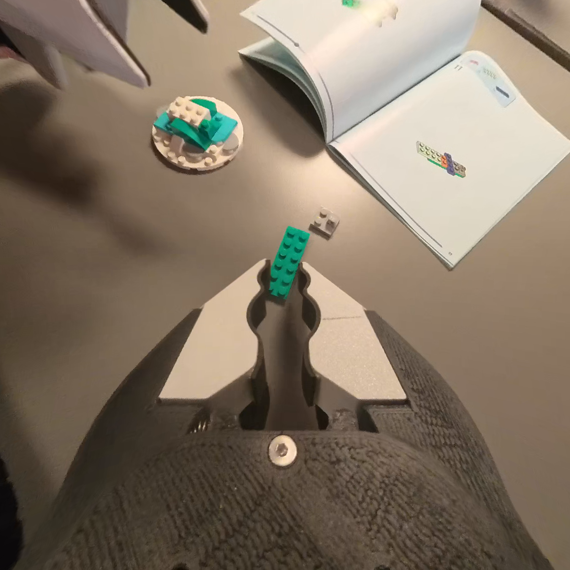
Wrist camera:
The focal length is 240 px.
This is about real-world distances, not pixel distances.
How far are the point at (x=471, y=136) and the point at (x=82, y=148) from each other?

A string stretched from the point at (x=471, y=136) to the point at (x=82, y=148) would measure 11.6 inches.

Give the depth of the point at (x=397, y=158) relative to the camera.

Along the camera's viewing axis, the point at (x=397, y=158) is 7.2 inches out.

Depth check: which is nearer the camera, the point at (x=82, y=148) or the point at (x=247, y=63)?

From the camera's viewpoint, the closer of the point at (x=82, y=148) and the point at (x=247, y=63) is the point at (x=82, y=148).

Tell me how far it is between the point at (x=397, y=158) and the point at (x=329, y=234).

Going straight from the point at (x=397, y=158) to the point at (x=329, y=234) covers 3.4 inches.

